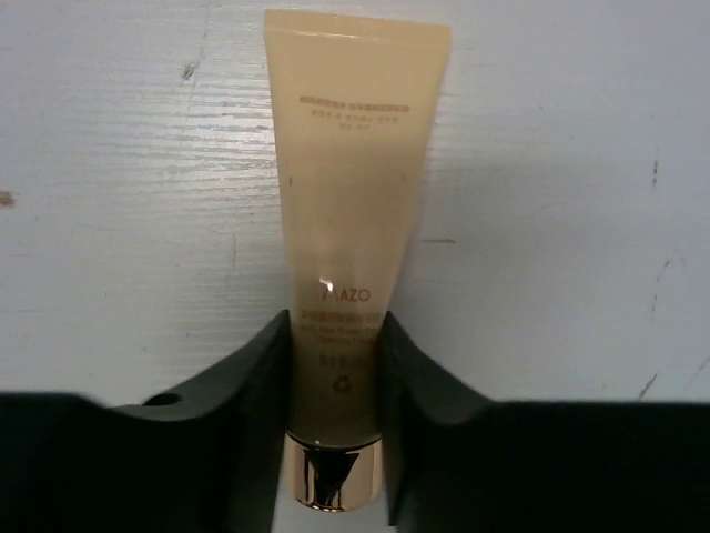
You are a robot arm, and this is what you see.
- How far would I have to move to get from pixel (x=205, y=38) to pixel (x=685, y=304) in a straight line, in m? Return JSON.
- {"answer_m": 0.19}
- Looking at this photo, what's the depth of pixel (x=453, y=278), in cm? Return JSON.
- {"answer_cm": 15}
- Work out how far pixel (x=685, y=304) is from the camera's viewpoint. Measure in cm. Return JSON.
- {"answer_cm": 16}
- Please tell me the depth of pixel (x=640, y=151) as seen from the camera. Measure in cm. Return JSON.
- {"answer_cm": 14}
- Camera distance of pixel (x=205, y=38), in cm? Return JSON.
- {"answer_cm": 13}
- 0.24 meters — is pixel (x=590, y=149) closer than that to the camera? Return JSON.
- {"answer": true}
